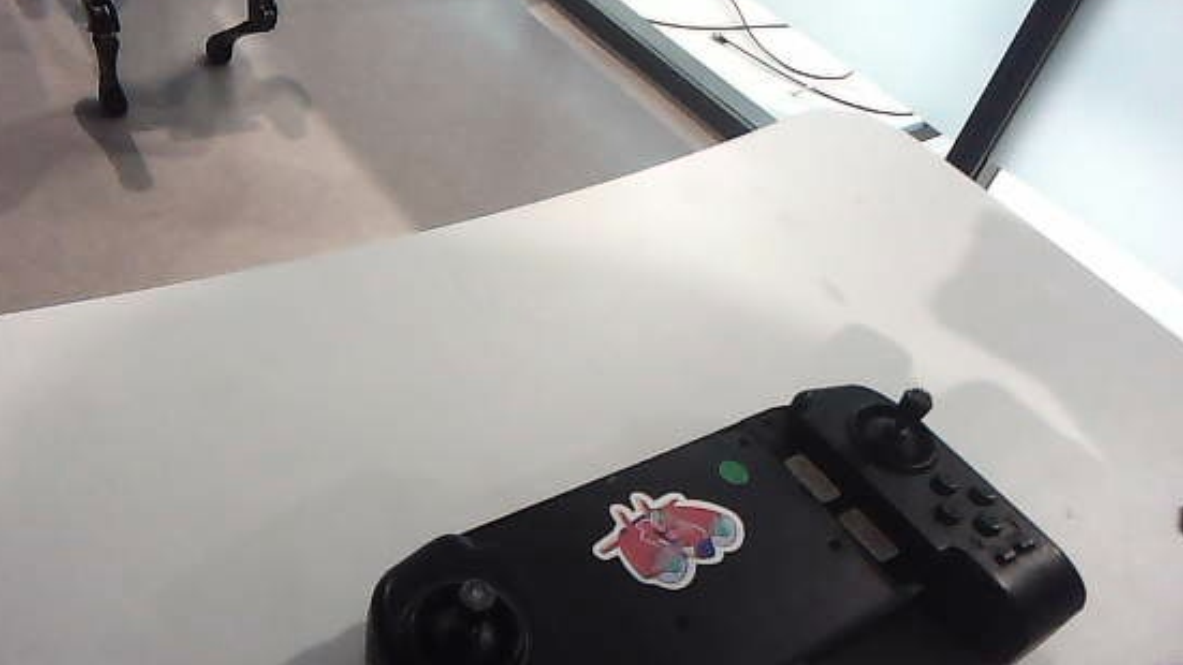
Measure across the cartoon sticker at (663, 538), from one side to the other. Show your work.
True span ≈ 3.5 cm
Edges: (615, 524), (722, 555)
Span in pixels = √((722 − 615)² + (555 − 524)²) = 111 px
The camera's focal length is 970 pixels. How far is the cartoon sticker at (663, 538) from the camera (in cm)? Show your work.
Depth = focal length × true span / span in pixels = 970 × 3.5 / 111 = 30.6 cm
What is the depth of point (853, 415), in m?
0.35
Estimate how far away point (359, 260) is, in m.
0.41
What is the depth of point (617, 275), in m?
0.44
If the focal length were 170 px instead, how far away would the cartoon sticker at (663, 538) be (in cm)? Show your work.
Depth = focal length × true span / span in pixels = 170 × 3.5 / 111 = 5.4 cm
